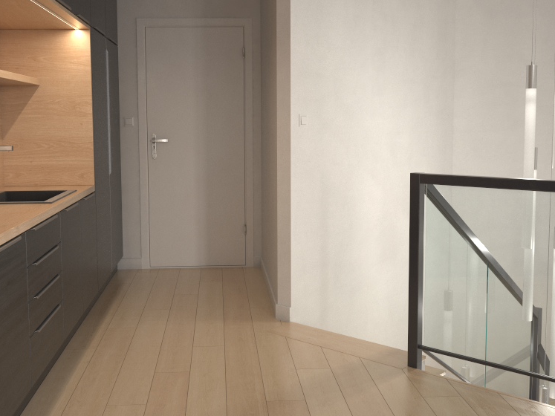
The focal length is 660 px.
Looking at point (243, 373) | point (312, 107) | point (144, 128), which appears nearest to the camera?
point (243, 373)

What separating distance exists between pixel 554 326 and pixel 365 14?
8.29 ft

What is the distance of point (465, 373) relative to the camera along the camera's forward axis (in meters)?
3.98

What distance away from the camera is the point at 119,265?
18.5ft

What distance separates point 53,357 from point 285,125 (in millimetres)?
1894

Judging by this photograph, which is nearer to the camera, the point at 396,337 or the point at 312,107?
the point at 312,107

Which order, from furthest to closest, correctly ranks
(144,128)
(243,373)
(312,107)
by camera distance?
(144,128) > (312,107) > (243,373)

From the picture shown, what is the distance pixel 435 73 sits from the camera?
5439mm

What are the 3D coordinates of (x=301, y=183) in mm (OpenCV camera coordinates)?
(149, -154, 4179)

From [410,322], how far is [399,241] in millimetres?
1807

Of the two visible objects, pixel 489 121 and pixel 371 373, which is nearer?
pixel 371 373

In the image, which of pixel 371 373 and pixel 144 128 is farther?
pixel 144 128

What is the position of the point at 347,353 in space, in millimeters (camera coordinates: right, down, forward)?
(378, 794, 3652)

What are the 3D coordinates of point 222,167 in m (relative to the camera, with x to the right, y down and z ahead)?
(-0.47, -0.35, 5.63)

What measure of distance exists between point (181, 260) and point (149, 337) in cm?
184

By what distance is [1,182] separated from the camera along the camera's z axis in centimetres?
424

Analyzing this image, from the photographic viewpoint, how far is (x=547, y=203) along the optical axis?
2.96 metres

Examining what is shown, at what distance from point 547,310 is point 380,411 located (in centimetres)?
87

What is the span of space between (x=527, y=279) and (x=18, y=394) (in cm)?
226

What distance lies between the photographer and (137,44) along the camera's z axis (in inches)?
214

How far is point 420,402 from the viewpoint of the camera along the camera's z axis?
3046 mm

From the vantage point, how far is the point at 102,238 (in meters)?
4.66

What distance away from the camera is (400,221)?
519 cm
